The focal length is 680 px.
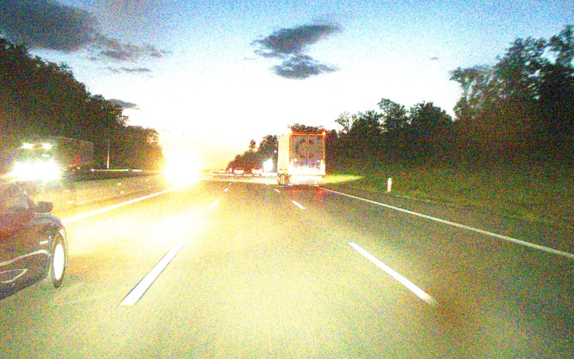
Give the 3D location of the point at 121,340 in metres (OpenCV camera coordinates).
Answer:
(-1.48, 1.37, 6.07)

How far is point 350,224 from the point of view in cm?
1932

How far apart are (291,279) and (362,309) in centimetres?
199

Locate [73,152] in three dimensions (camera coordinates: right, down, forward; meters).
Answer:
(-22.15, -2.62, 70.10)

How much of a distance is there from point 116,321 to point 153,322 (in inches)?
13.9

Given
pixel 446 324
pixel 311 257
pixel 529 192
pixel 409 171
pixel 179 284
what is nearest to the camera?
pixel 446 324

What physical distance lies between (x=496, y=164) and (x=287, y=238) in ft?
100

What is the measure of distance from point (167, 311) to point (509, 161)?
3616cm

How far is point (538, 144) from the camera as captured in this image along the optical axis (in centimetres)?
4098

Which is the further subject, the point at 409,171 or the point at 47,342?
the point at 409,171

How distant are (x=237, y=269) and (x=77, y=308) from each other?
334cm

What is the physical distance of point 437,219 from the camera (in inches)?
839

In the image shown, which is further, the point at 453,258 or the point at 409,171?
the point at 409,171

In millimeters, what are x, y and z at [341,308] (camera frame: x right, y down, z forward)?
(615, 1366, 7649)

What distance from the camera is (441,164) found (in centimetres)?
5486

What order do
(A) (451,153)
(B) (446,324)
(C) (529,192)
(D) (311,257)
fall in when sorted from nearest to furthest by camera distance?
(B) (446,324), (D) (311,257), (C) (529,192), (A) (451,153)

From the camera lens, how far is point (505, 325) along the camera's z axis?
6996 millimetres

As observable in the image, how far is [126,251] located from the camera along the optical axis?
40.6 feet

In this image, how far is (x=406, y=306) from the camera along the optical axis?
25.6 ft

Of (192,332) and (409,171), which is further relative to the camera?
(409,171)

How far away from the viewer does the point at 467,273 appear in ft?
34.4

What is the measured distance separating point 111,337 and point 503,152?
130ft

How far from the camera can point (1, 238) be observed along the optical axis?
6457mm
